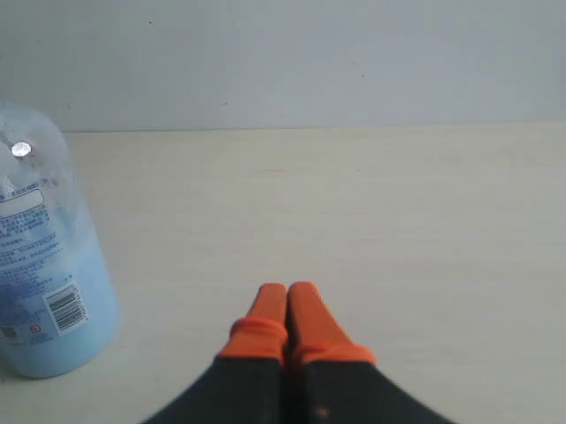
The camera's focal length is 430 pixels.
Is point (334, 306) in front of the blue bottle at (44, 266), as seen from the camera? No
